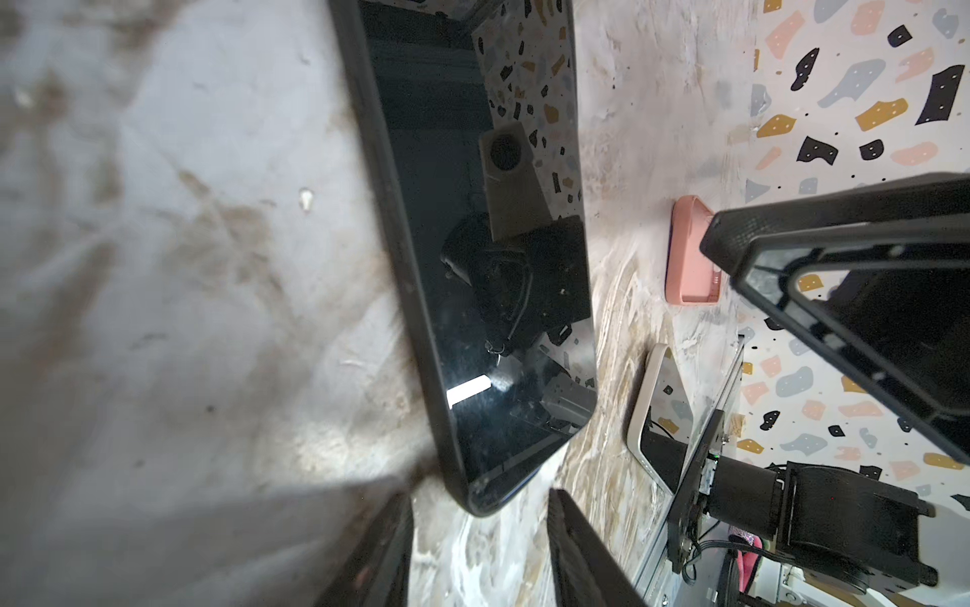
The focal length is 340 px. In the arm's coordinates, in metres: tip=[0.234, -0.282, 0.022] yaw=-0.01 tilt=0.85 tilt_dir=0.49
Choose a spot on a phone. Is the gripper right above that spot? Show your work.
Phone: pixel (473, 263)
Going straight down, the gripper lands at: (441, 494)
Gap right in the image ≈ 0.007 m
Gap up in the image ≈ 0.065 m
Image right, in the arm's axes = (cos(yaw), sin(yaw)) = (cos(-0.01), sin(-0.01)) = (1.000, -0.010)
Image up, in the arm's axes = (-sin(yaw), cos(yaw)) = (0.010, 1.000)
Move = gap right · image right + gap up · image up = 0.007 · (1.000, -0.010) + 0.065 · (0.010, 1.000) = (0.008, 0.065) m
Goal = tip + move = (0.234, -0.282) + (0.008, 0.065) = (0.242, -0.217) m
Length of the move = √(0.008² + 0.065²) = 0.065 m
Lined up (within 0.02 m)? 0.065 ≥ 0.02, so no
